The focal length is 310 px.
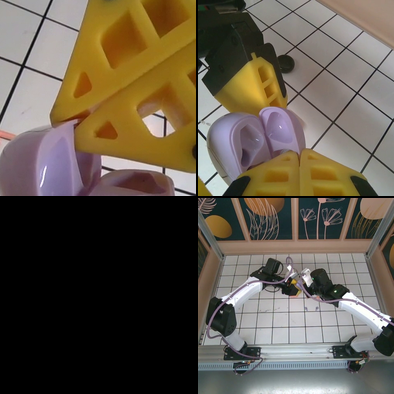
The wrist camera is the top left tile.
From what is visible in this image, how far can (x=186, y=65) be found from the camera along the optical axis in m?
0.07

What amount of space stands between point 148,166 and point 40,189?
322 mm

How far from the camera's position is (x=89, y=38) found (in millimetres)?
76

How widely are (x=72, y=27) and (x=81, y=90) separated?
1.284 ft

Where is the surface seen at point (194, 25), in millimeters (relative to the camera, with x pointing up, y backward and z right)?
(15, -64, 20)

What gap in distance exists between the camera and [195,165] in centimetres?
6.4

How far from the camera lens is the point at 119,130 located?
72mm

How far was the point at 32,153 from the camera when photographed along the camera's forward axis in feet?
0.20

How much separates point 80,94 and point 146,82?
0.70 inches

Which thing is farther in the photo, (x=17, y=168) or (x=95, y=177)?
(x=95, y=177)

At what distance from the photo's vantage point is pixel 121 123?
72mm

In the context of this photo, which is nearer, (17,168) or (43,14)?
(17,168)

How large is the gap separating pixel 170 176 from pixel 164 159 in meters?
0.32

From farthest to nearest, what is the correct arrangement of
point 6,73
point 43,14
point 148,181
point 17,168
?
point 43,14 > point 6,73 > point 148,181 > point 17,168

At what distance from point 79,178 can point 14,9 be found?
0.40 m

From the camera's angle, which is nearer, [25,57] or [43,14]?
[25,57]

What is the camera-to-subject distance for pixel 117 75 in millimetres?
72

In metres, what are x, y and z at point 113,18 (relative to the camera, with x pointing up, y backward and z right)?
(0.019, -0.073, 0.004)

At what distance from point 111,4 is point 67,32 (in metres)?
0.38

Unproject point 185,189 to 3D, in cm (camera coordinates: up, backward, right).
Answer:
(-11.2, -36.5, 10.7)

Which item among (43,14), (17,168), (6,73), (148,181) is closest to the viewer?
(17,168)

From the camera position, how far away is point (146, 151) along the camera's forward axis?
2.71 inches

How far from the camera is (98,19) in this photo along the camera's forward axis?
0.07 metres
